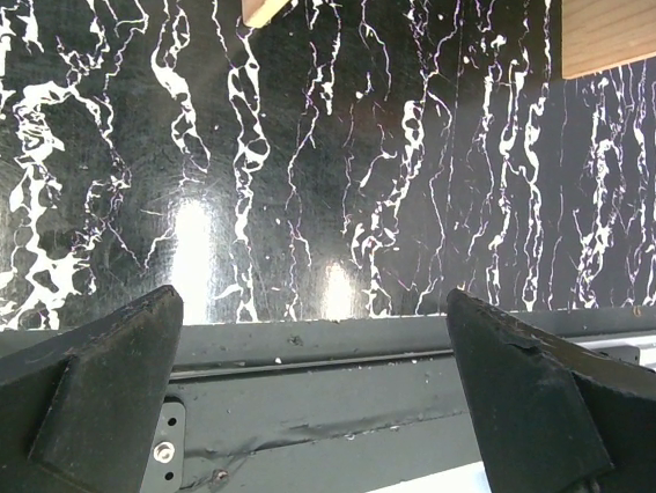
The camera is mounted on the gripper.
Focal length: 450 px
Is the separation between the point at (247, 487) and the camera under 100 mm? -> Nope
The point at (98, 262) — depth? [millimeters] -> 301 mm
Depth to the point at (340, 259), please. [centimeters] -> 39.2 cm
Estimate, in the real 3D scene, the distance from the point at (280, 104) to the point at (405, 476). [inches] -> 14.3 in
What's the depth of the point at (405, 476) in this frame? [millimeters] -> 437 mm
